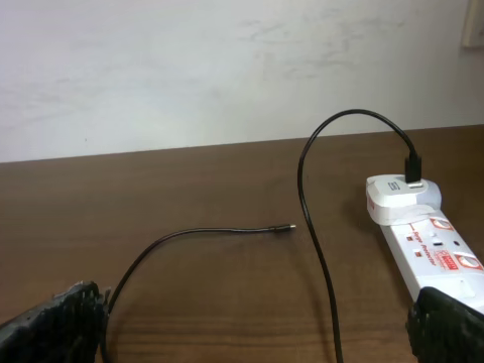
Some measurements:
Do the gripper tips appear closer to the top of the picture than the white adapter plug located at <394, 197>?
No.
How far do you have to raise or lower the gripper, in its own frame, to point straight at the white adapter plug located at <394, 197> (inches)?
You'd move 3.1 inches down.
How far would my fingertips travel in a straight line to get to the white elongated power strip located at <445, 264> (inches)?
Distance is 9.9 inches.
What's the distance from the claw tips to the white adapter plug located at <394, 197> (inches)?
Approximately 10.5 inches.
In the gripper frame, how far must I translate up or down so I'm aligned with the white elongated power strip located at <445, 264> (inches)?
It's 4.4 inches down in the gripper's frame.
